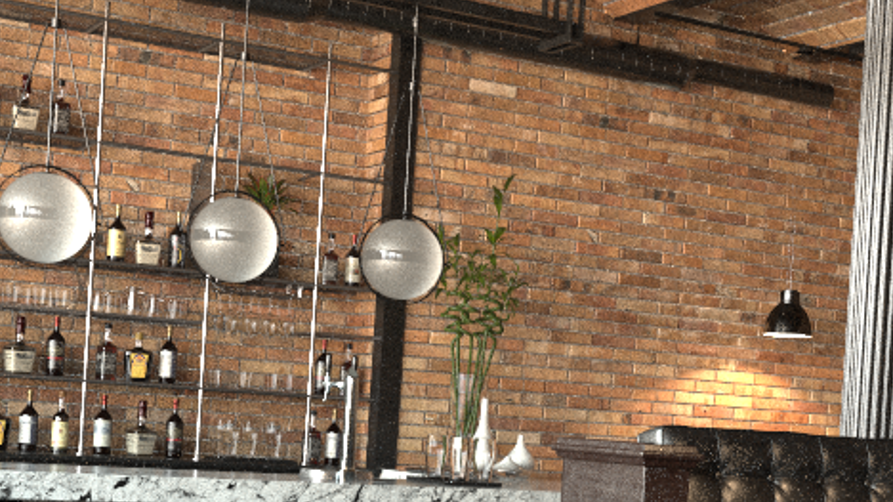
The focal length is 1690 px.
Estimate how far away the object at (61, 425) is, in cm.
819.5
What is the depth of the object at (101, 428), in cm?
831.3
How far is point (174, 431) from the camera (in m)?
8.457
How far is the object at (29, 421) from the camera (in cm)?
812.7
